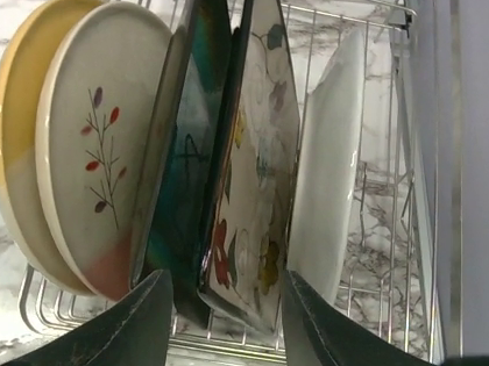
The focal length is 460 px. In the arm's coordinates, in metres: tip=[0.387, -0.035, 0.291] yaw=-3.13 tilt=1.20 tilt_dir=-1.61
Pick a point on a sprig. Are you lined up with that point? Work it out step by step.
Sprig: at (96, 138)
Where the gripper would land if it went straight down: (213, 310)
Error right in the image: about -0.072 m
Error up in the image: about 0.110 m
Image right, in the arm's axes = (cos(yaw), sin(yaw)) = (cos(-3.13), sin(-3.13)) = (-1.000, -0.012)
Image up, in the arm's axes = (-sin(yaw), cos(yaw)) = (0.012, -1.000)
Move = error right * image right + error up * image up = -0.072 * (-1.000, -0.012) + 0.110 * (0.012, -1.000) = (0.073, -0.109) m
Target = tip + move = (0.387, -0.035) + (0.073, -0.109) = (0.460, -0.144) m
Length of the move = sqrt(0.073^2 + (-0.109)^2) = 0.131 m
Lined up (within 0.02 m)? 0.131 >= 0.02, so no
